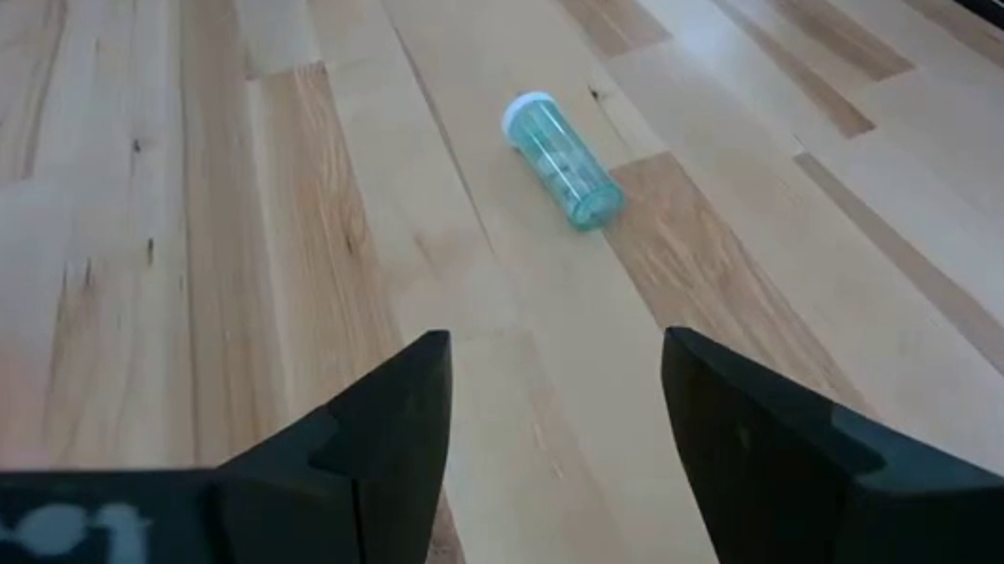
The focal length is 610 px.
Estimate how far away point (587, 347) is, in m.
0.21
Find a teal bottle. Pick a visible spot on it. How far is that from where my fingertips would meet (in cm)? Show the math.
Where the fingertips would meet: pixel (564, 357), depth ≈ 11.0 cm
Teal bottle: pixel (537, 131), depth ≈ 25.6 cm
Ahead = object depth − fingertip depth = 25.6 − 11.0 = 14.6 cm
Right of the fingertips ≈ 0.3 cm
Down from the fingertips ≈ -6.9 cm
Total distance = √(ahead² + right² + down²) = √(14.6² + 0.3² + (-6.9)²) = 16.2 cm
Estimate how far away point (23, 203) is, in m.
0.29
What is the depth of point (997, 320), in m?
0.20
